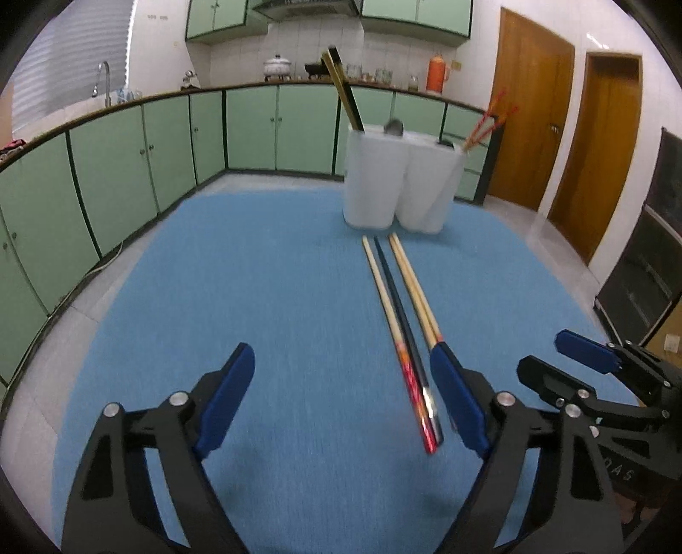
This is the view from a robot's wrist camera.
Is the point at 235,479 farther from the camera than the point at 125,300?
1: Yes 2: No
2
From where this photo was taken, how far away is the point at 386,142?
1: 0.258 meters 2: 0.056 meters 3: 0.121 meters
1
What's the distance to the point at 416,318 from the camera position?
1: 0.048 meters 2: 0.224 meters 3: 0.023 meters 4: 0.104 meters
2
Depth of the point at 448,284 from the viewer?
1: 0.173 meters 2: 0.266 meters 3: 0.113 meters
2
Calculate the distance from the point at 416,318 to the point at 235,479.
1: 0.089 meters 2: 0.276 meters 3: 0.190 meters 4: 0.130 meters
3
